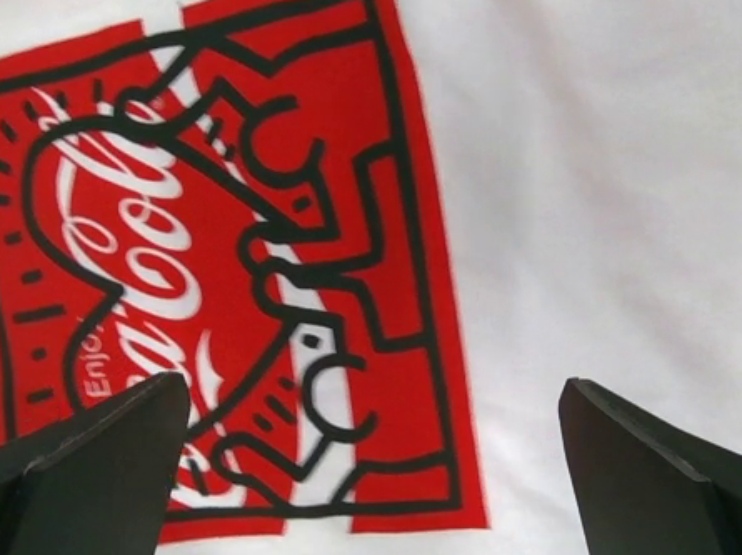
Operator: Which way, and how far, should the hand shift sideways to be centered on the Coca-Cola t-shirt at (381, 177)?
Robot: 2 mm right
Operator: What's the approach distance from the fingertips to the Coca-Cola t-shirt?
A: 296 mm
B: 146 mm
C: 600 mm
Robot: B
